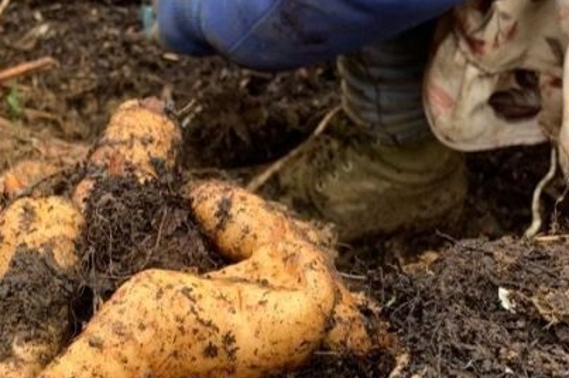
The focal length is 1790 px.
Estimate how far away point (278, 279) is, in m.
1.125
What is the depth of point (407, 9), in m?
1.240
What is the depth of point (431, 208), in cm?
148.5
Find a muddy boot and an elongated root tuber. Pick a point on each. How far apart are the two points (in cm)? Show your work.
Muddy boot: pixel (376, 184), depth ≈ 148.2 cm
Elongated root tuber: pixel (189, 334), depth ≈ 108.9 cm
Difference in the image plane ≈ 18.1 cm
Depth difference = 148.2 − 108.9 = 39.3 cm
Distance = √(difference in the image plane² + depth difference²) = √(18.1² + 39.3²) = 43.3 cm
